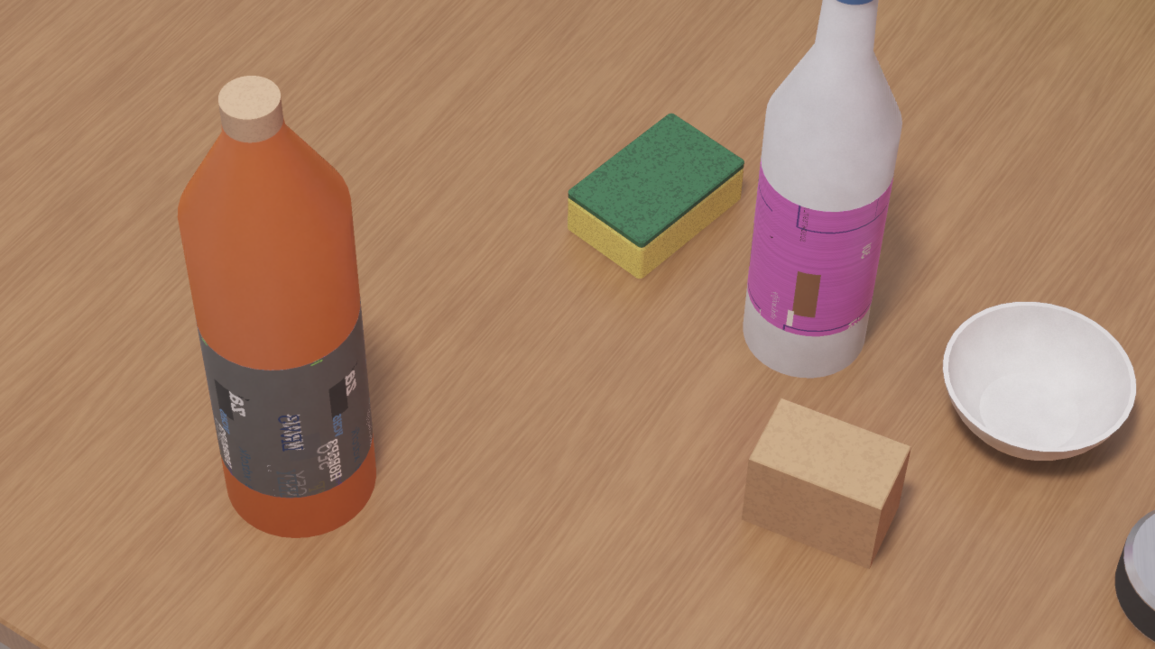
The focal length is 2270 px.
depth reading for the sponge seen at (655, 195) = 143 centimeters
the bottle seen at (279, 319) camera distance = 115 centimeters
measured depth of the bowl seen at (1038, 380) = 138 centimeters
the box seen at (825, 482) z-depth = 126 centimeters
